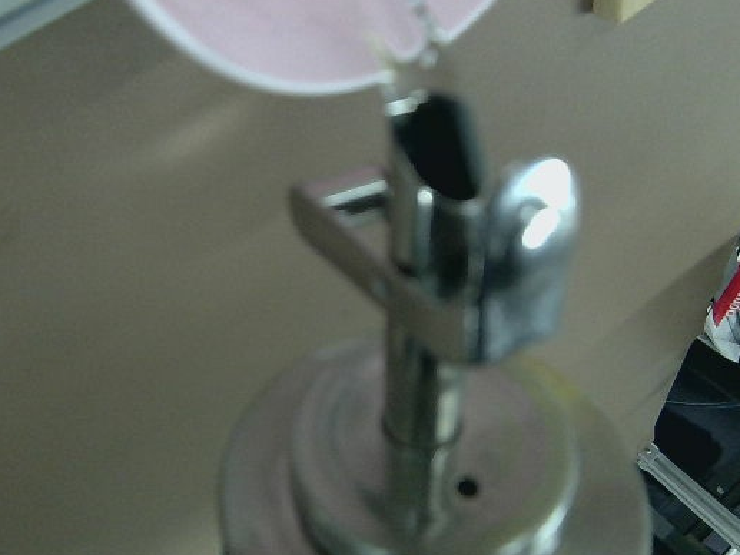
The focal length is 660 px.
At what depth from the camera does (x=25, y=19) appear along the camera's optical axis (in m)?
0.136

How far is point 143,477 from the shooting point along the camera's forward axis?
1.074 ft

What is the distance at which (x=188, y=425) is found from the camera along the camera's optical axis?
0.325m

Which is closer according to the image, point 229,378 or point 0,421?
point 0,421

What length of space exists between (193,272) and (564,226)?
192 mm

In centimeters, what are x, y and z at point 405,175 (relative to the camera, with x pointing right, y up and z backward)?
(0.5, 1.5, -9.5)

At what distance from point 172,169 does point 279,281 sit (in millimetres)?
87

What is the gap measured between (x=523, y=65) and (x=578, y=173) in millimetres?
123

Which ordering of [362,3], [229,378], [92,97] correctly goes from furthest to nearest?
1. [229,378]
2. [92,97]
3. [362,3]

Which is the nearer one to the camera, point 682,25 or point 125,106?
point 125,106

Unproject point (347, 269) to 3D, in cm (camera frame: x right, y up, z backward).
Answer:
(-0.4, 0.1, -12.4)

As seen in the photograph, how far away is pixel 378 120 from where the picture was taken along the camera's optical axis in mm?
277

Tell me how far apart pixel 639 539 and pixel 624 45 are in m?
0.302

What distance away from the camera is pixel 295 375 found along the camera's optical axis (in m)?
0.152

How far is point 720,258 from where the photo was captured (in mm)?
743

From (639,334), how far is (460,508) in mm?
667

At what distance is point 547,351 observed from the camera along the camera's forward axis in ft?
1.916

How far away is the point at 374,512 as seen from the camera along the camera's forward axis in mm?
120

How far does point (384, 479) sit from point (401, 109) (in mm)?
69

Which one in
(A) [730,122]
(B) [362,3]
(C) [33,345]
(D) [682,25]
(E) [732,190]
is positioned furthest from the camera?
(E) [732,190]

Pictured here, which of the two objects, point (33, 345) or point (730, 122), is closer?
point (33, 345)

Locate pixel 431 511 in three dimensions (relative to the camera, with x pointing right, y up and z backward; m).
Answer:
(0.011, -0.042, -0.121)

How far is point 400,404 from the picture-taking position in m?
0.123
